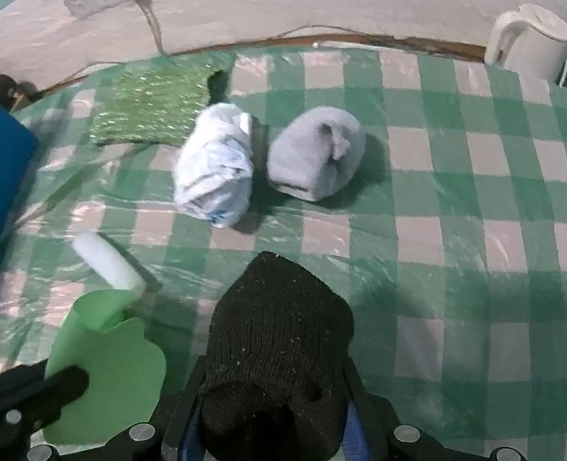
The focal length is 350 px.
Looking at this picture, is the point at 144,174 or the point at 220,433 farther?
the point at 144,174

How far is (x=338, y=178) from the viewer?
203mm

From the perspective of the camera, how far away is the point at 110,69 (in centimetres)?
30.2

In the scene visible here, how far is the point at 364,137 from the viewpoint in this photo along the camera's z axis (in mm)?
212

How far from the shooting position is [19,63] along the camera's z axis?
2.809ft

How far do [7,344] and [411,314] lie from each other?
29.0cm

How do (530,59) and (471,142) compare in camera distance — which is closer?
(471,142)

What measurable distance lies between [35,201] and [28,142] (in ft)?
0.271

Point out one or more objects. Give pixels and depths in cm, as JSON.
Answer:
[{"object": "table", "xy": [517, 252], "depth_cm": 19.1}, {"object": "white kettle", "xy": [531, 41], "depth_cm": 47.7}, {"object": "white foam roll", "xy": [107, 264], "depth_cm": 21.6}]

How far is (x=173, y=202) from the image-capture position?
24.3cm

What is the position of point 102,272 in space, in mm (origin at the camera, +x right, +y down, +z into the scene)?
(-123, 25, 216)

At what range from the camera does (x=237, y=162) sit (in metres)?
0.194

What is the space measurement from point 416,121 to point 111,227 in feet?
0.777

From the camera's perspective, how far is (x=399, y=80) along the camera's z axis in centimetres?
24.5

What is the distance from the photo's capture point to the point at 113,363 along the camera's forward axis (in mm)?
147

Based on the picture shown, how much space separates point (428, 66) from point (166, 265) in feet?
0.811

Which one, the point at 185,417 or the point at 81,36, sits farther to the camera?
the point at 81,36

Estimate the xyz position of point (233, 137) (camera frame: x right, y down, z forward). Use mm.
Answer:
(-31, -58, 211)
